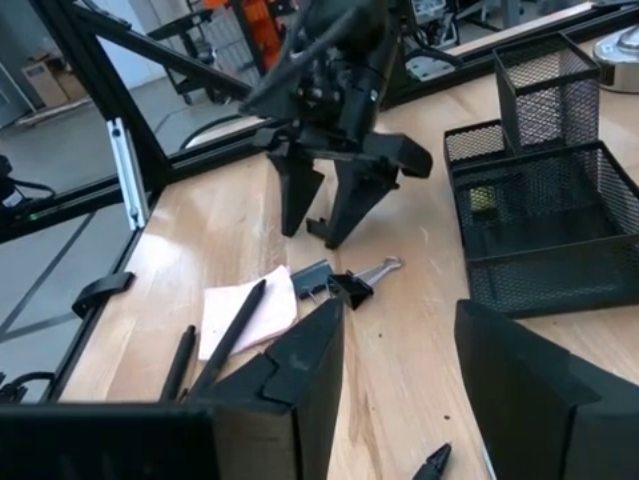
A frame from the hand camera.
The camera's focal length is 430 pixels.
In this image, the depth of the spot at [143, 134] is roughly 60.3cm.
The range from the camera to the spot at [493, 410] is 8.0cm.
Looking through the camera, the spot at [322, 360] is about 7.4cm away.
